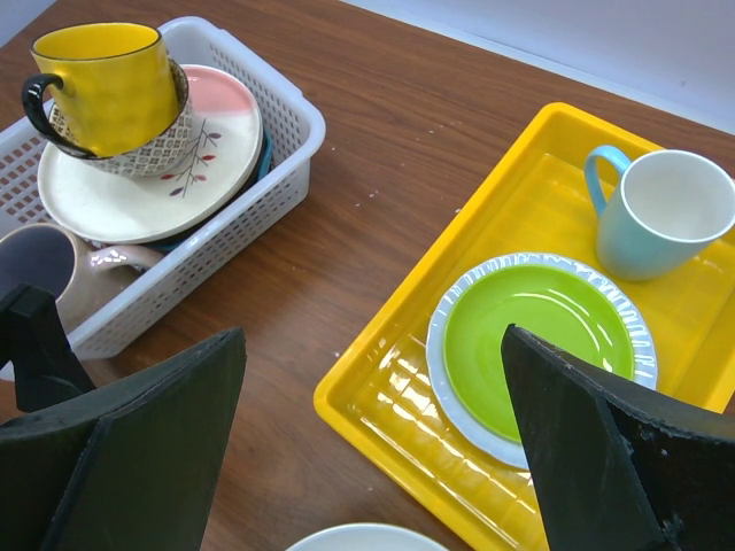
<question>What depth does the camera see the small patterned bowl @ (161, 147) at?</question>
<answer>0.36 m, roughly.</answer>
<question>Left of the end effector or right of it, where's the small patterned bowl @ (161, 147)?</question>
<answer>I'd say left.</answer>
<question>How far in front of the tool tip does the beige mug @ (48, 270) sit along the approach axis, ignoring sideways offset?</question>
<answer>The beige mug @ (48, 270) is 0.16 m ahead.</answer>
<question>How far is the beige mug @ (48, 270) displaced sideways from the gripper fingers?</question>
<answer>It's 0.27 m left.</answer>
